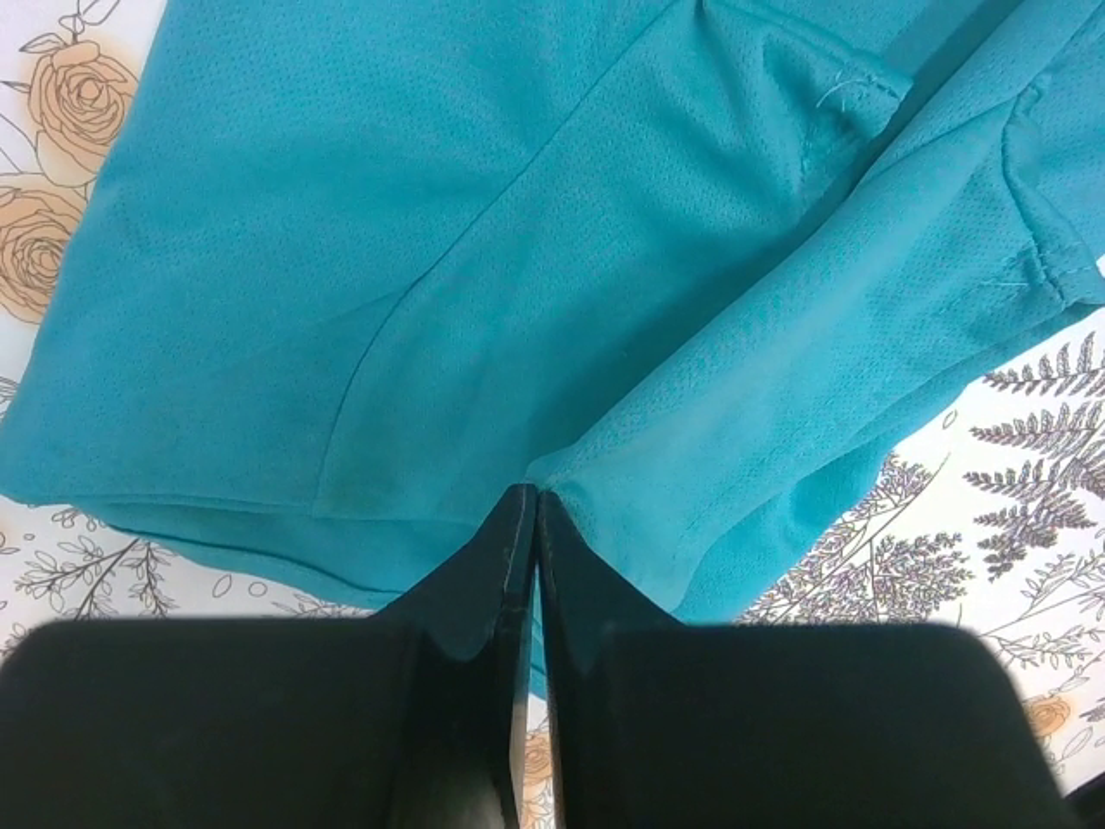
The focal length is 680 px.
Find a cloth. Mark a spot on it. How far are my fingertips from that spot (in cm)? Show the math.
Where the fingertips would meet: pixel (532, 502), depth ~ 14.9 cm
Cloth: pixel (608, 254), depth ~ 17.6 cm
Forward = object depth - fingertip depth = 17.6 - 14.9 = 2.7 cm
Right of the fingertips ~ 1.9 cm
Down from the fingertips ~ -6.1 cm
Total distance = sqrt(forward**2 + right**2 + down**2) = sqrt(2.7**2 + 1.9**2 + (-6.1)**2) = 6.9 cm
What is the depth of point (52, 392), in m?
0.178
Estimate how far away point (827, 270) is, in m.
0.160
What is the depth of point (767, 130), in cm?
16.3
